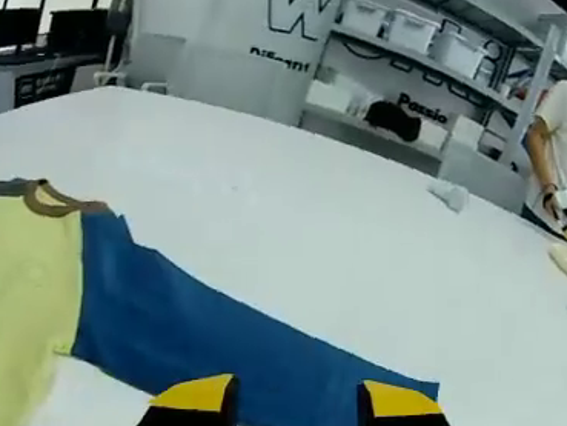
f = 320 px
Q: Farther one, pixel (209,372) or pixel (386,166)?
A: Pixel (386,166).
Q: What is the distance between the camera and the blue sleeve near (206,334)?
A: Roughly 253 millimeters.
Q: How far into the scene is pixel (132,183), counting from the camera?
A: Roughly 444 millimeters.
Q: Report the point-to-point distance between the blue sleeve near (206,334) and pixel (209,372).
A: Roughly 39 millimeters.
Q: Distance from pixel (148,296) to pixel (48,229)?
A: Roughly 154 millimeters.
